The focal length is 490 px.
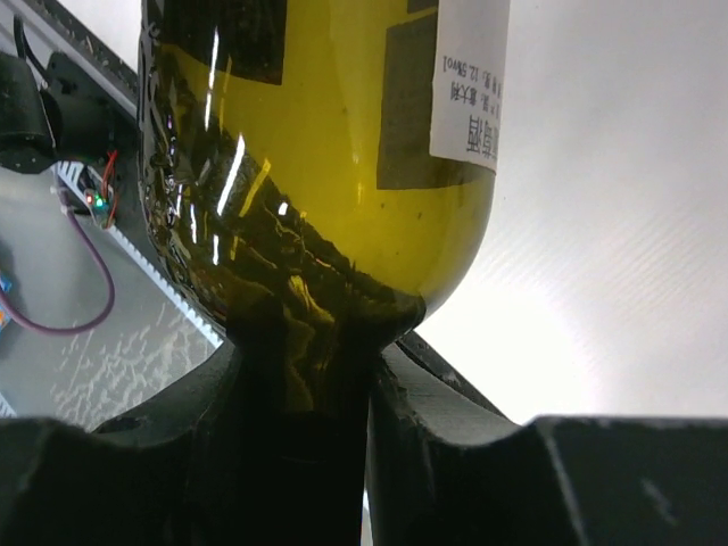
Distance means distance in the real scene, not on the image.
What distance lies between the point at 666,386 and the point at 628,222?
0.10 m

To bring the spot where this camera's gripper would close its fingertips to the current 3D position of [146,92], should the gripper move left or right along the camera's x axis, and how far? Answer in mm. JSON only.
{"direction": "left", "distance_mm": 26}

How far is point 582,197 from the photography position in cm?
31.7

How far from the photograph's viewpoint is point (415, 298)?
98mm

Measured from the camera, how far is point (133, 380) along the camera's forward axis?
508mm

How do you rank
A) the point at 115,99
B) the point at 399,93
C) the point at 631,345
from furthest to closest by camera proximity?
1. the point at 115,99
2. the point at 631,345
3. the point at 399,93

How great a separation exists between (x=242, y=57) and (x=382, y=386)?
2.51 inches

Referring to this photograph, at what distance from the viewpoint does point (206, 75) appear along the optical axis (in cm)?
8.2

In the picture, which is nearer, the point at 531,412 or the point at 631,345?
the point at 631,345

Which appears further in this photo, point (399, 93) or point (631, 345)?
point (631, 345)

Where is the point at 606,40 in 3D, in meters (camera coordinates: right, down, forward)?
(0.140, -0.135, 0.298)

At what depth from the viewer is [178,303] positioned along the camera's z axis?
462mm

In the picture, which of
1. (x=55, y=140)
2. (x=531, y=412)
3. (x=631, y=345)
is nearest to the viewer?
(x=631, y=345)

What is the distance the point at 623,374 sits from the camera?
32.4 centimetres

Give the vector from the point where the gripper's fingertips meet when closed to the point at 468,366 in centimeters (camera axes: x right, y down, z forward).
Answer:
(9.1, 5.0, 21.5)

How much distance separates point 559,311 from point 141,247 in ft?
1.24

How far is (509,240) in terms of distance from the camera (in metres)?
0.34

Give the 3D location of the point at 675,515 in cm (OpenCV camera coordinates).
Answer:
(2.0, 1.6, 3.3)

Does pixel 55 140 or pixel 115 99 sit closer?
pixel 55 140

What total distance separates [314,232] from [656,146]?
0.28 metres

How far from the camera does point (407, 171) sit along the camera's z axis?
0.289 ft

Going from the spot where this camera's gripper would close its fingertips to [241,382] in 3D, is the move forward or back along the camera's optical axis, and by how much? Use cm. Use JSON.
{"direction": "back", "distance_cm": 5.5}

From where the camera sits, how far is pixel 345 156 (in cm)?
8.4

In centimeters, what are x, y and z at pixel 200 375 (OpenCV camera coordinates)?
(-3.3, 2.1, 9.6)

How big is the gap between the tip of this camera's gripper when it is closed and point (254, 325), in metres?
0.06

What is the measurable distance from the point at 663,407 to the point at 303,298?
1.012 ft
